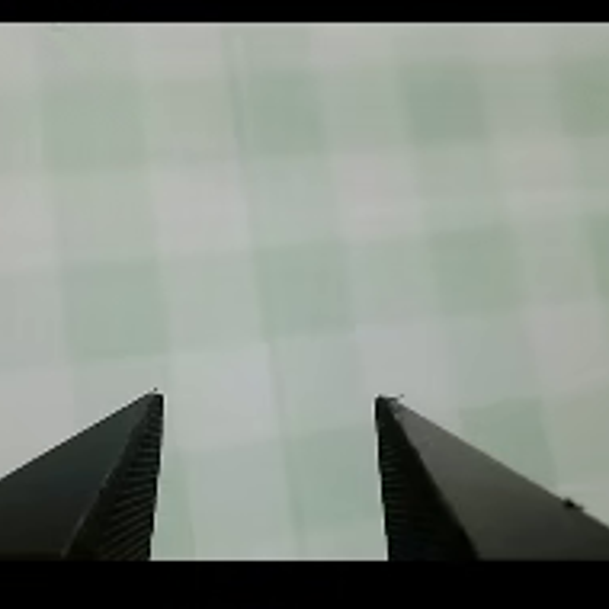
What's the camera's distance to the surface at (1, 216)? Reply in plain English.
Looking through the camera, the surface at (1, 216) is about 11.6 inches away.

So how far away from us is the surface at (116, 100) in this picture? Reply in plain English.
From the viewpoint of this photo, the surface at (116, 100) is 12.3 inches away.

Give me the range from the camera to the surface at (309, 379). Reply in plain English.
The surface at (309, 379) has a depth from the camera of 12.3 inches.

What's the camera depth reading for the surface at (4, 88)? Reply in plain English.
The surface at (4, 88) is at a depth of 11.9 inches.

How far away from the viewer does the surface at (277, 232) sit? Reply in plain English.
Measured from the camera, the surface at (277, 232) is 12.6 inches away.

